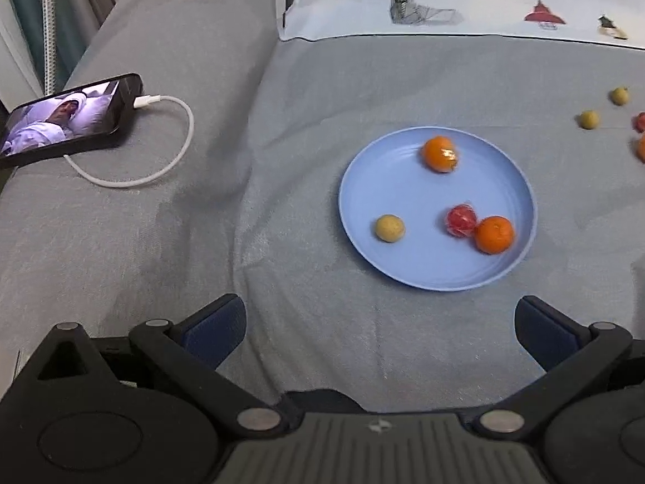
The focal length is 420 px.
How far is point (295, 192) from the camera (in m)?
0.437
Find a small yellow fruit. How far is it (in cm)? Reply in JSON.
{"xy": [389, 228], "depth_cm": 39.3}
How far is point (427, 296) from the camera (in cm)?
37.4
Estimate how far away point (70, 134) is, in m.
0.258
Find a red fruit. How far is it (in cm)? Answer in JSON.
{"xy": [460, 219], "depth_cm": 39.6}
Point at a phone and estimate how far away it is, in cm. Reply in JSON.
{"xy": [64, 119], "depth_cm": 26.7}
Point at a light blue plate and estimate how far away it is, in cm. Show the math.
Pixel: (395, 189)
Edges: (337, 198), (537, 220)
Size in pixels = √((537 − 337)² + (220 − 198)²) = 201 px
Actual size ≈ 20.3 cm
Distance = focal length × actual size / size in pixels = 420 × 20.3 / 201 = 42.4 cm
